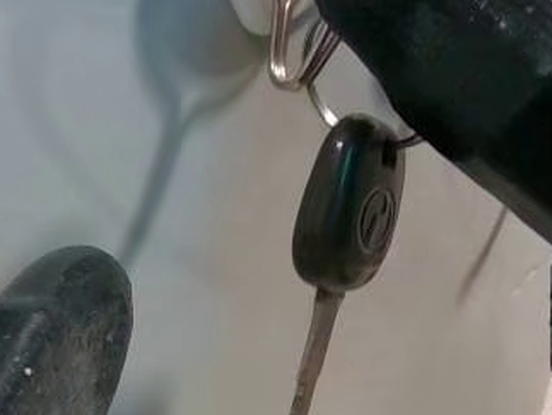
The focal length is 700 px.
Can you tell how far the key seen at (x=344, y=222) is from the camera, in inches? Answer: That's 4.9 inches.
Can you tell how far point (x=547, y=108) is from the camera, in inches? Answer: That's 3.9 inches.
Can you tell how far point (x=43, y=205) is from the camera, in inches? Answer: That's 5.4 inches.
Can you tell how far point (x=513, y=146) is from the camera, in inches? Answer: That's 4.1 inches.
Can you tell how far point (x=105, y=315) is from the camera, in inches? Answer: That's 3.4 inches.
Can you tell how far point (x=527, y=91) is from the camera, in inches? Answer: That's 3.9 inches.
